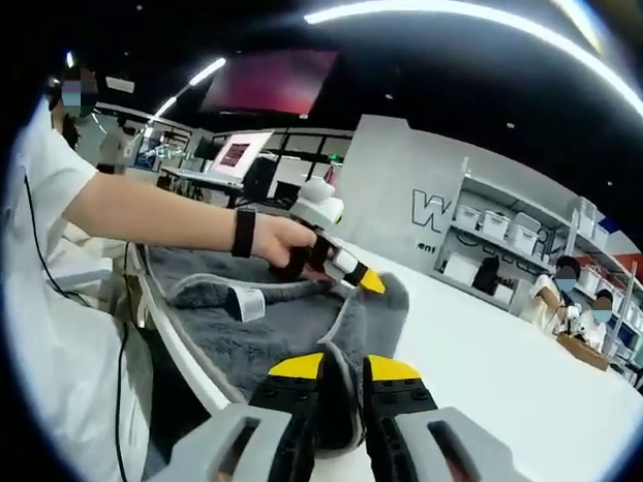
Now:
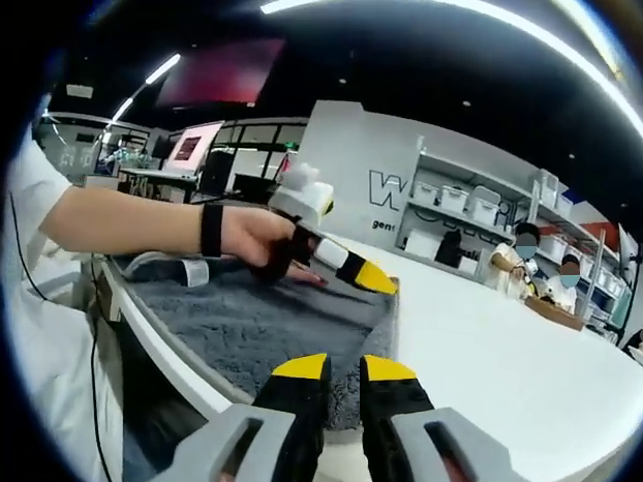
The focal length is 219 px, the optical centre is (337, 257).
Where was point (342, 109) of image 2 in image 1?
[388, 124]
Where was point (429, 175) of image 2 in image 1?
[473, 198]
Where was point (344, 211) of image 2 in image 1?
[384, 229]
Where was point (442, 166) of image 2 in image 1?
[486, 189]
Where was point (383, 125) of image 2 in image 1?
[428, 144]
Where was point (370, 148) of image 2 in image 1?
[415, 166]
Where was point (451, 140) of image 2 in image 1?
[494, 162]
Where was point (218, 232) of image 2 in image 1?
moved
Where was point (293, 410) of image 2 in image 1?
on the gripper
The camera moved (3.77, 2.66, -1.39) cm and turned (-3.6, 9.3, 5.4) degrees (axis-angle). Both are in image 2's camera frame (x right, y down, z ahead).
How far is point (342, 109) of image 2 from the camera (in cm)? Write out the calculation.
In image 1: (388, 124)
Lens distortion: too large to triangulate
Depth by eye ~ 264.5 cm
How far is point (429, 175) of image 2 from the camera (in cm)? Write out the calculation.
In image 1: (473, 198)
Lens distortion: too large to triangulate
Depth by eye ~ 242.1 cm
